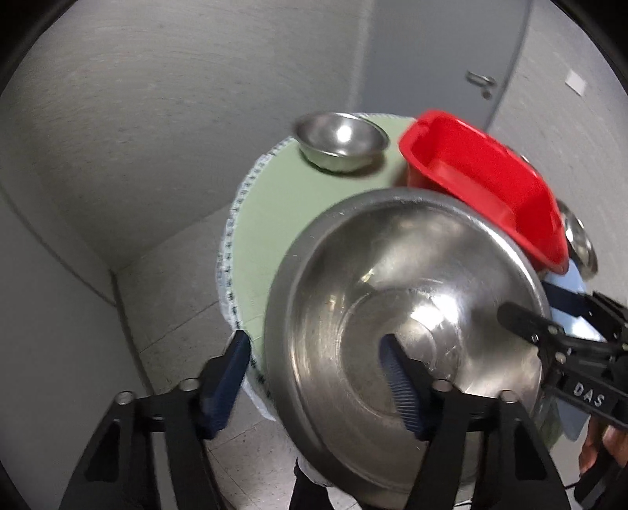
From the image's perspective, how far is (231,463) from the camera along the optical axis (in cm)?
81.1

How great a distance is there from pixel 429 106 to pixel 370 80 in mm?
407

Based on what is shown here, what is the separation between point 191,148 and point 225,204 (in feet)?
1.349

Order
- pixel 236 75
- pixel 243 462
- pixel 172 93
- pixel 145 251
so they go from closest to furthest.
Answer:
1. pixel 172 93
2. pixel 236 75
3. pixel 243 462
4. pixel 145 251

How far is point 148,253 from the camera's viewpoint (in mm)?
1107

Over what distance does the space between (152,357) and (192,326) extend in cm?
29.3

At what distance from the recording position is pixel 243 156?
1067 mm

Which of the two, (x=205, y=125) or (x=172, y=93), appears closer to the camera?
(x=172, y=93)

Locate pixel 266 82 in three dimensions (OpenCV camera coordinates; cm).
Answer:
(-20.5, -83.4, 81.6)

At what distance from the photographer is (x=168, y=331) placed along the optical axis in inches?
42.48

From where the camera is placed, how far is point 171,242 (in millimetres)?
1213

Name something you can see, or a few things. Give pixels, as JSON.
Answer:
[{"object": "small round table", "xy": [267, 219]}, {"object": "large steel bowl", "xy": [412, 314]}, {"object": "small steel bowl", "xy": [339, 137]}, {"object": "red square tub", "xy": [487, 181]}]

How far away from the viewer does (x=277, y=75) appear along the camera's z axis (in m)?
0.818

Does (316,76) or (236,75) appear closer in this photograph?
(236,75)

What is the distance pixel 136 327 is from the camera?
106.3 cm

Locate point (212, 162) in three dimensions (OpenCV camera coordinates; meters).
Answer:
(-0.459, -0.505, 0.966)

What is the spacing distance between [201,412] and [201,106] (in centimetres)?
103.6

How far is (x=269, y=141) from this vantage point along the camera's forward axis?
1.102 m
